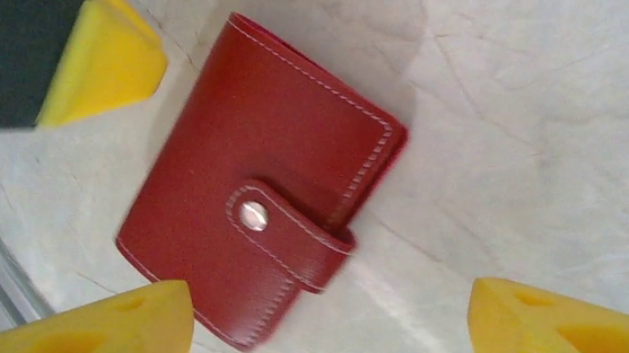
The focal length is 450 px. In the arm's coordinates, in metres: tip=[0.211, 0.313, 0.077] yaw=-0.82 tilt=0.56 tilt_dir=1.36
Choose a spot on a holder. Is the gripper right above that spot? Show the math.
Holder: at (260, 201)
Where the gripper would land: (392, 234)
Offset right in the picture ~ -0.039 m
Offset up in the picture ~ 0.013 m
Picture right, in the arm's axes = (cos(yaw), sin(yaw)) = (cos(-0.82), sin(-0.82)) = (0.682, -0.731)
Picture up, in the arm's axes = (-sin(yaw), cos(yaw)) = (0.731, 0.682)
Move = offset right * picture right + offset up * picture up = -0.039 * (0.682, -0.731) + 0.013 * (0.731, 0.682) = (-0.017, 0.037) m
Target = tip + move = (0.211, 0.313) + (-0.017, 0.037) = (0.194, 0.350) m
Distance to move = sqrt((-0.017)**2 + 0.037**2) = 0.041 m
Lined up (within 0.02 m)? 0.041 >= 0.02, so no
